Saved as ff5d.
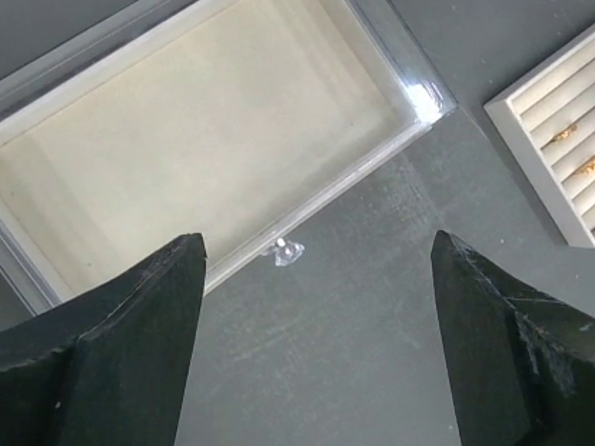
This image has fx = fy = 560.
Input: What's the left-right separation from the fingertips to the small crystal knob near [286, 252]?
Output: Left by 1.7 centimeters
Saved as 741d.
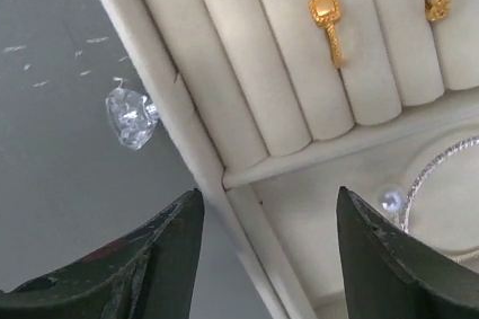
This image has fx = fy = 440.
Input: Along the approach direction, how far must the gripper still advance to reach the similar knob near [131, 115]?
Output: Approximately 1.5 centimeters
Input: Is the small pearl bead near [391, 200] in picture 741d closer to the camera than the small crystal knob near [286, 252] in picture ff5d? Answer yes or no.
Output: Yes
